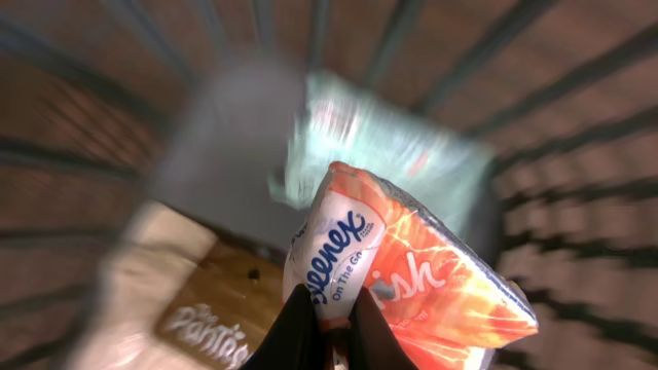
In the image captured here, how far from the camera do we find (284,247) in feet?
0.792

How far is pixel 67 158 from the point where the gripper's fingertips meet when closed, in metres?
0.151

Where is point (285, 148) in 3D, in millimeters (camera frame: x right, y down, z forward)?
(-34, -28, 251)

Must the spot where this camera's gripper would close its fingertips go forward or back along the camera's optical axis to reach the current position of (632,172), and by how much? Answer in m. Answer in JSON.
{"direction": "forward", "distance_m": 0.053}

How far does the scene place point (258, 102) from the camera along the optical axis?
0.832 ft

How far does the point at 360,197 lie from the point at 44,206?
0.170 meters

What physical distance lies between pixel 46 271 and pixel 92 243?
0.026 meters

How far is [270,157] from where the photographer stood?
250mm

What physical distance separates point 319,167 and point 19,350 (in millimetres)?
206

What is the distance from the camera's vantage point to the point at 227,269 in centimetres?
23.2

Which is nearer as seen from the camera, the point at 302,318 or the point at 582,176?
the point at 302,318

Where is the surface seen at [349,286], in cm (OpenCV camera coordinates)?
(0.4, 2.3, 7.7)

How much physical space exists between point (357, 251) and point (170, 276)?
0.634 feet

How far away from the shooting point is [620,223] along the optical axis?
15.2 cm

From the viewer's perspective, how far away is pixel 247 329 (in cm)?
22.0

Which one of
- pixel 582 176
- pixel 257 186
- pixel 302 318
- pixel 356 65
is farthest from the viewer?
pixel 257 186

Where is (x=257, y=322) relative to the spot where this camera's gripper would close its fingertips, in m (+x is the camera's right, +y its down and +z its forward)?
(-0.047, 0.057, 0.126)

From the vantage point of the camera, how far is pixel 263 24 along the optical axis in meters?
0.220

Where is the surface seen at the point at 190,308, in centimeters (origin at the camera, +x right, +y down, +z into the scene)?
(-9.3, 8.2, 22.2)

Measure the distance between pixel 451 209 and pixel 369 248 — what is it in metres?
0.193

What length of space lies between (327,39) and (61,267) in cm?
21.0

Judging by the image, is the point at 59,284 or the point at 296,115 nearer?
the point at 59,284

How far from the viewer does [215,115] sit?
248mm

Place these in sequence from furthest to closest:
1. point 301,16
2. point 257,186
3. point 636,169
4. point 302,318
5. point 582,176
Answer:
point 257,186
point 301,16
point 582,176
point 636,169
point 302,318

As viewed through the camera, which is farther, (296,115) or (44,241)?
(296,115)

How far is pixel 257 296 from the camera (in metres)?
0.226

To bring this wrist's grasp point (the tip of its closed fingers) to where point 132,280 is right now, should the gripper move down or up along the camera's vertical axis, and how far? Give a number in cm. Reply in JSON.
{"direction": "down", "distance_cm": 3.0}
